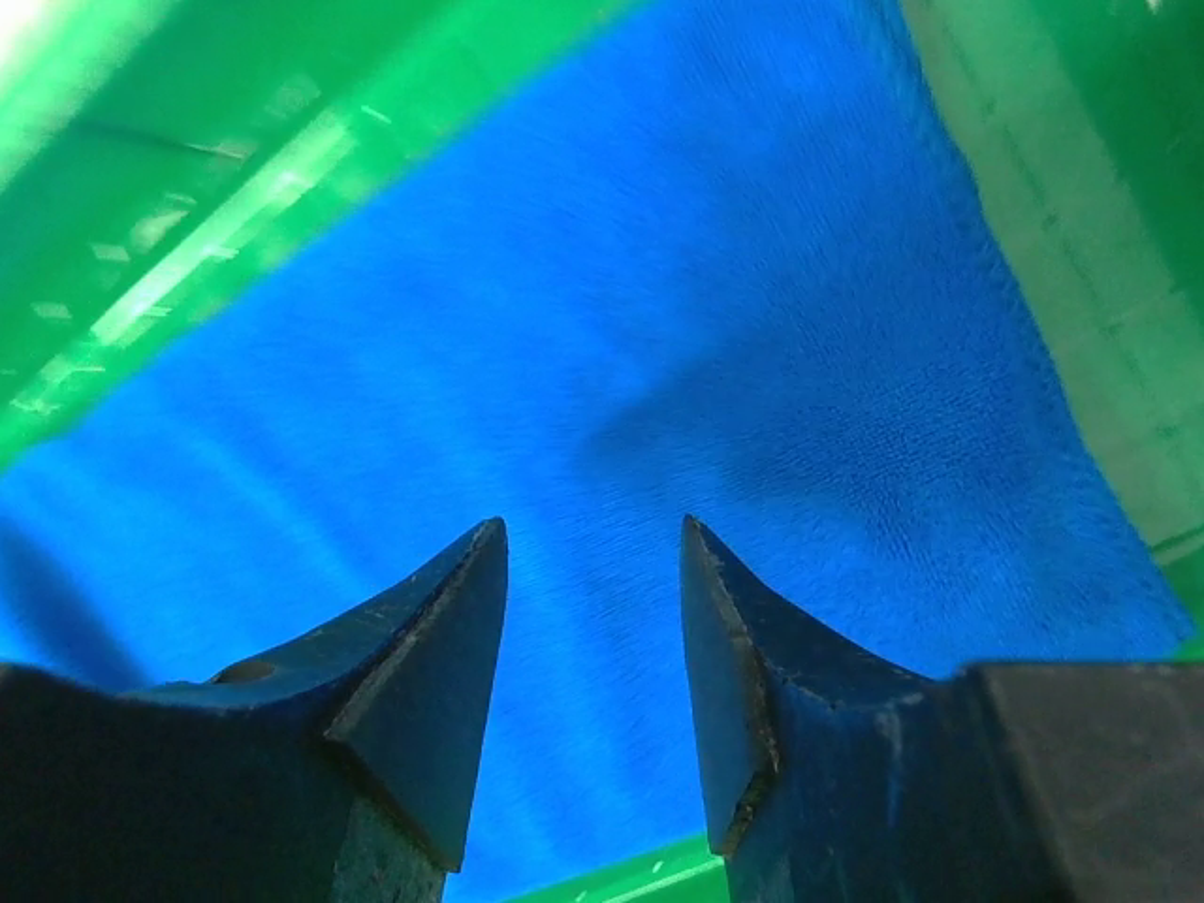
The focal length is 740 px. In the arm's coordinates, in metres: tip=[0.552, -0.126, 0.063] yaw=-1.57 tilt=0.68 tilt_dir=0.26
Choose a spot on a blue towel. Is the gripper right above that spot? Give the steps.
Blue towel: pixel (753, 283)
Going straight down, the gripper lands at: (623, 495)
Error right in the image ≈ 0.029 m
Error up in the image ≈ 0.050 m
Image right, in the arm's axes = (cos(yaw), sin(yaw)) = (cos(-1.57), sin(-1.57)) = (0.001, -1.000)
Image up, in the arm's axes = (-sin(yaw), cos(yaw)) = (1.000, 0.001)
Move = error right · image right + error up · image up = 0.029 · (0.001, -1.000) + 0.050 · (1.000, 0.001) = (0.050, -0.029) m
New position = tip + move = (0.552, -0.126) + (0.050, -0.029) = (0.602, -0.155) m
Length of the move = √(0.050² + (-0.029)²) = 0.058 m
Lined up (within 0.02 m)? 0.058 ≥ 0.02, so no
